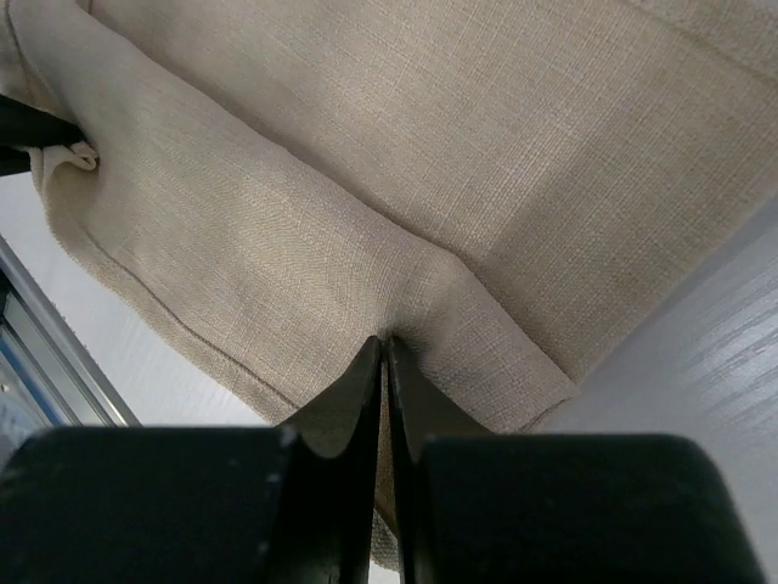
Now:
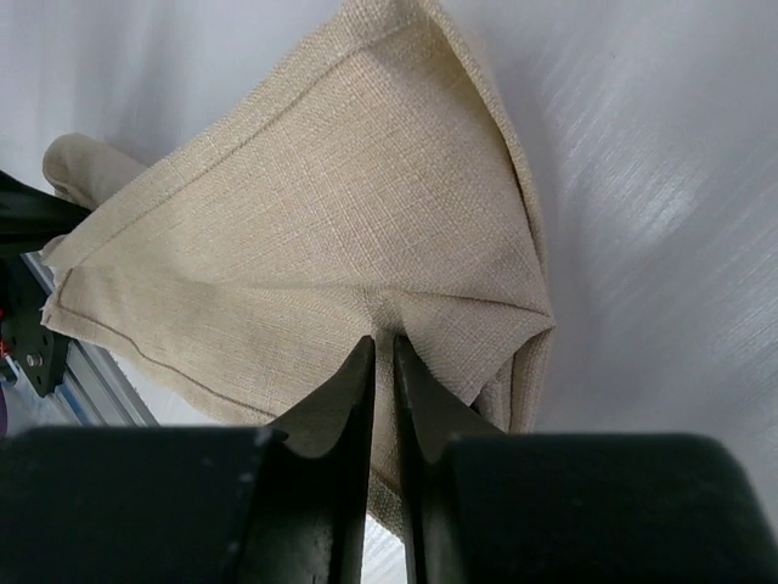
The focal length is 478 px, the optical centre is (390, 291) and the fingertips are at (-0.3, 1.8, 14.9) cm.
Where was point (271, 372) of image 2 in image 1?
[255, 326]
